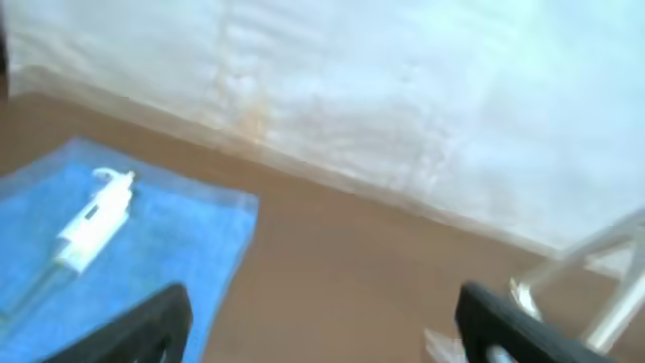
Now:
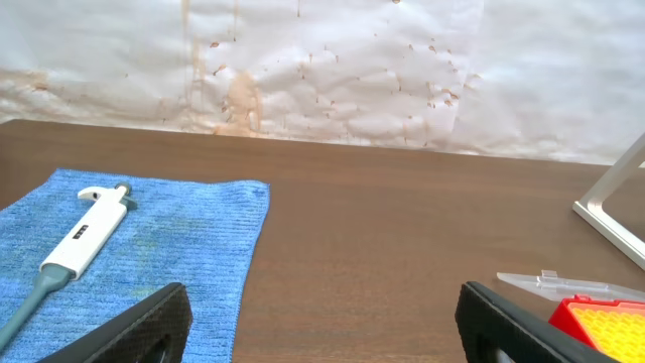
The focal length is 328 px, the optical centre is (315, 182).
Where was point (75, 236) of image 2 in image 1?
[86, 216]
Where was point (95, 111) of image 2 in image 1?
[116, 82]
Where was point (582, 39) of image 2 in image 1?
[558, 141]
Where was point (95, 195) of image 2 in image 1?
[107, 175]
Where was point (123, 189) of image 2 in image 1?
[132, 174]
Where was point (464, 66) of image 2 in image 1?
[455, 135]
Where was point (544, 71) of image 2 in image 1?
[521, 158]
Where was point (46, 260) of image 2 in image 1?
[61, 234]
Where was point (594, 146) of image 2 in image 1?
[545, 230]
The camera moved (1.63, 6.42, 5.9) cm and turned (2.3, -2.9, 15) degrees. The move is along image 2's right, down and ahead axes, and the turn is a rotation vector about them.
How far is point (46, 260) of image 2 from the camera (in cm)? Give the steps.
Same point in image 1: (61, 234)
Lens distortion: small
With the camera's turn undone = (61, 234) rotated by (-2.3, 2.9, -15) degrees = (107, 306)
Parallax in x = 107 - 46 = 61 px
Pixels from centre = 107 - 315 = -208 px
Depth = (focal length × move right - pixels from centre × move ahead) / parallax = (328 × 1.63 - (-208) × 5.9) / 61 = (534.64 - (-1227.2)) / 61 = 1761.84 / 61 = 28.9 cm
